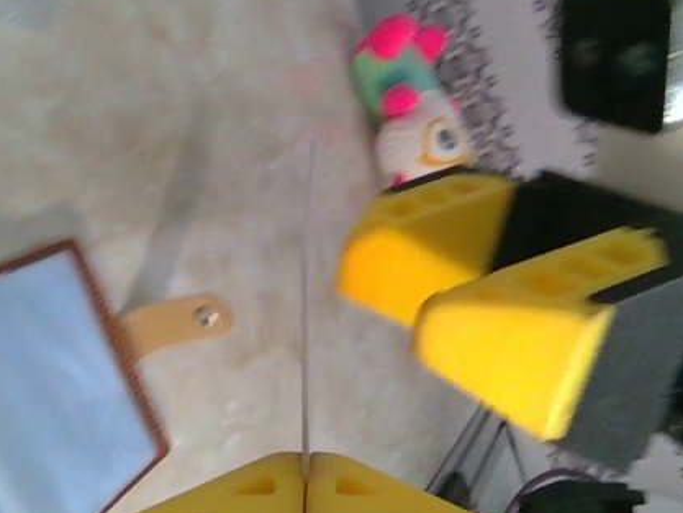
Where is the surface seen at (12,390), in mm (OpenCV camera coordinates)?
(-114, 47, 215)

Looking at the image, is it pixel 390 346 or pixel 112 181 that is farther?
pixel 390 346

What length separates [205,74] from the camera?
15.81 inches

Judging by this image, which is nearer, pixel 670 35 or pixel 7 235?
pixel 670 35

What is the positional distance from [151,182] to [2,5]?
0.343 ft

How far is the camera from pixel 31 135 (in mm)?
267

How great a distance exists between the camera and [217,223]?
0.370 m

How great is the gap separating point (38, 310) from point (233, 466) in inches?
5.48

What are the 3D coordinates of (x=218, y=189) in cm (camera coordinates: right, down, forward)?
(-7.3, -4.0, 38.1)

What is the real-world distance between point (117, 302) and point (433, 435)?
0.367 m

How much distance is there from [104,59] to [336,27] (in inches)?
14.33

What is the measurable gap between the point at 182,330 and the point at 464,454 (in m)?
0.419

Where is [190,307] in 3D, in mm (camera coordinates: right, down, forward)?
(-69, 23, 291)

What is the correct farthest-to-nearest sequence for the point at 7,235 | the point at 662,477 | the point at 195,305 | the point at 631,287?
the point at 662,477 → the point at 195,305 → the point at 7,235 → the point at 631,287

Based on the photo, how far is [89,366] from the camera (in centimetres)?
24.8

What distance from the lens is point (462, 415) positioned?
25.94 inches

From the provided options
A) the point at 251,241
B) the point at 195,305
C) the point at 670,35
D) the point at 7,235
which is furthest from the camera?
the point at 251,241

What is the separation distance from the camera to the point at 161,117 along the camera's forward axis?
35.0cm

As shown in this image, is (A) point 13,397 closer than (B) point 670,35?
No

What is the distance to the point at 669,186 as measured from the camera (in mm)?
196

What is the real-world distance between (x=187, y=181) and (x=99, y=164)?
65 millimetres

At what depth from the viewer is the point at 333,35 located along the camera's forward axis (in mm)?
623

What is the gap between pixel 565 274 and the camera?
150mm
